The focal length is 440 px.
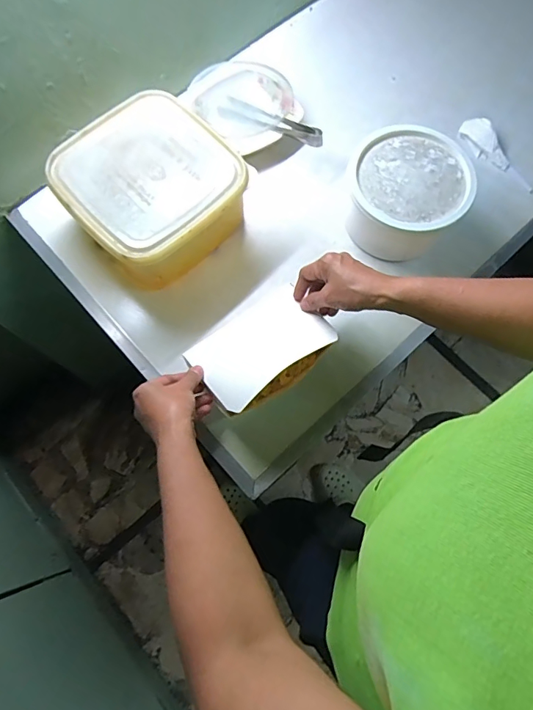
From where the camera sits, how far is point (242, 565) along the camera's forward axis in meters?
0.333

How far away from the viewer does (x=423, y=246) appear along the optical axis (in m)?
0.640

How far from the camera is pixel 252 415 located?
575mm

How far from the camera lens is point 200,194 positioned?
1.883 ft

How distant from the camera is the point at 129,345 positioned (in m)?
0.609

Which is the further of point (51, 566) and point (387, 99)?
point (51, 566)

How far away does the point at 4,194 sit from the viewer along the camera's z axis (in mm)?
658

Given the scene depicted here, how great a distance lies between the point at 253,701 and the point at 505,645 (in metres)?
0.141

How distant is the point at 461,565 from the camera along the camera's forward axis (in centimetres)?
19.2

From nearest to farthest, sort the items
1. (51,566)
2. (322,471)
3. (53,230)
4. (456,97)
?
(53,230)
(456,97)
(51,566)
(322,471)

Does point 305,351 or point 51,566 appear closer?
point 305,351

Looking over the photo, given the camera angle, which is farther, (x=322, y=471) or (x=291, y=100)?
(x=322, y=471)

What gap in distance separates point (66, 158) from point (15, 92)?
10.3 centimetres

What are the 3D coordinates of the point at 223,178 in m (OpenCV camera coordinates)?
(-0.055, -0.228, 0.573)

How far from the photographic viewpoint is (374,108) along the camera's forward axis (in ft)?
2.612

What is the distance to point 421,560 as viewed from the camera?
0.677ft

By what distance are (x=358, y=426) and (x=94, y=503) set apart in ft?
2.551

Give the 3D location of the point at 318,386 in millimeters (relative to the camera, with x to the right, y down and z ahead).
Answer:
(70, 41, 589)

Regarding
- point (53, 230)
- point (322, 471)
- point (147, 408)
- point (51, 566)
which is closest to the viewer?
point (147, 408)

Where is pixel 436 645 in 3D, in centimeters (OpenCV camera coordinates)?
(6.7, 11.4, 17.3)

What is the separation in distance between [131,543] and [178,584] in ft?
3.303

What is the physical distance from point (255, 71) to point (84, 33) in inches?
10.42

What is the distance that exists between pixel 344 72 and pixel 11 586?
115.1 cm
